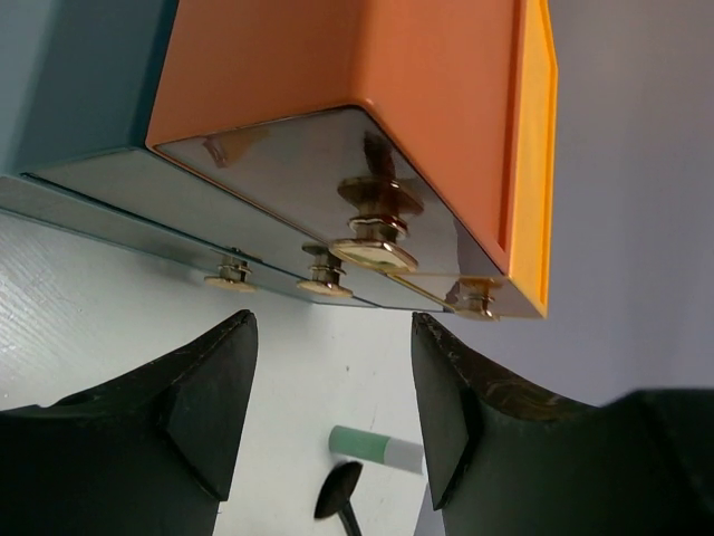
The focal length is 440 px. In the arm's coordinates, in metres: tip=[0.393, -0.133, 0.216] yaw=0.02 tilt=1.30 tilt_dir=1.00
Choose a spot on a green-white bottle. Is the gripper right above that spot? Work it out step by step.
Green-white bottle: pixel (379, 449)
Where the gripper would land: (21, 309)
Error right in the image ≈ 0.321 m
Error up in the image ≈ -0.164 m
Image right, in the arm's axes = (cos(yaw), sin(yaw)) = (cos(0.02), sin(0.02)) = (1.000, 0.020)
Image up, in the arm's axes = (-sin(yaw), cos(yaw)) = (-0.020, 1.000)
Move = error right × image right + error up × image up = 0.321 × (1.000, 0.020) + (-0.164) × (-0.020, 1.000) = (0.324, -0.158) m
New position = tip + move = (0.393, -0.133) + (0.324, -0.158) = (0.717, -0.291) m
Length of the move = √(0.324² + (-0.158)²) = 0.360 m
Lined up (within 0.02 m)? 0.360 ≥ 0.02, so no
